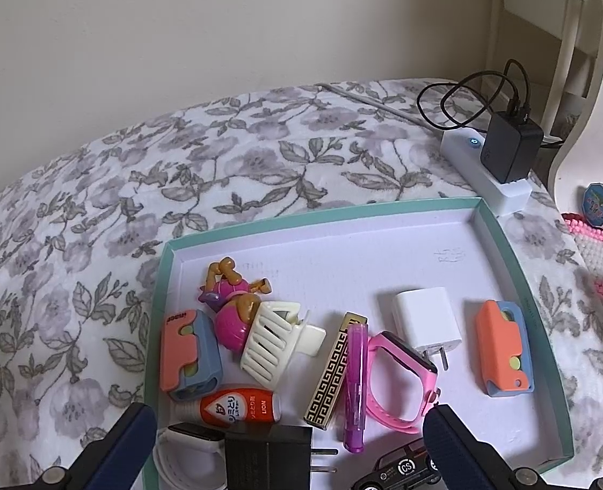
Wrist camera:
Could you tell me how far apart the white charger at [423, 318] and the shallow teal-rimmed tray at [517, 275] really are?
Straight line: 10.0 cm.
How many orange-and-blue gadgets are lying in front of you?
Two
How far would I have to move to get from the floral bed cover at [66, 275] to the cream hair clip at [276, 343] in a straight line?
My estimate is 30.1 cm.
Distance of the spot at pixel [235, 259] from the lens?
Roughly 29.6 cm from the viewpoint.
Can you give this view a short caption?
Assorted small items in a shallow box
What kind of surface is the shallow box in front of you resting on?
It is resting on a white fabric cover printed with grey flowers and leaves.
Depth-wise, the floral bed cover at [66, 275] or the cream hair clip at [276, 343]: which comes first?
It's the cream hair clip.
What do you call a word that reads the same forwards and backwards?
A word that reads the same both ways is called a palindrome.
